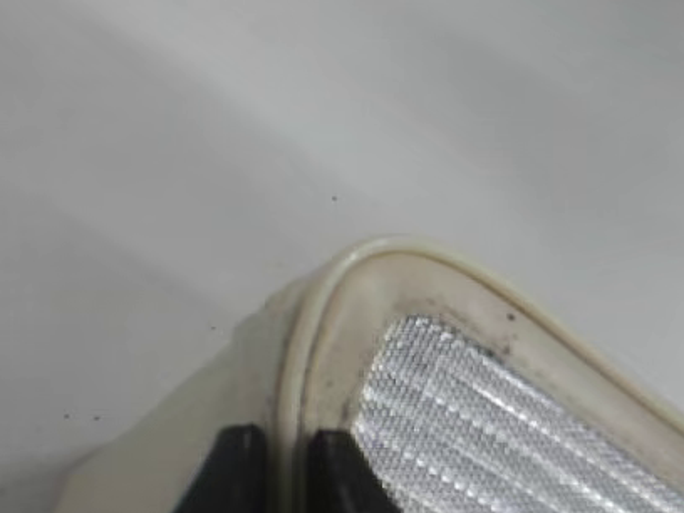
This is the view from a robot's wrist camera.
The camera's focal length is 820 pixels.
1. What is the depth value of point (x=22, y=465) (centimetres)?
Maybe 21.6 cm.
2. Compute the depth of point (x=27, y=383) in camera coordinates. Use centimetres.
Looks like 22.2 cm.
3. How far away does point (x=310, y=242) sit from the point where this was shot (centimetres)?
That's 27.3 cm.
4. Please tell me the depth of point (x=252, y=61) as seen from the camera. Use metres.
Close to 0.284 m.
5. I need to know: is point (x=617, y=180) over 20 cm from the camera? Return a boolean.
true
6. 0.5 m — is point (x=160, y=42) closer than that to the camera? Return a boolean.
true
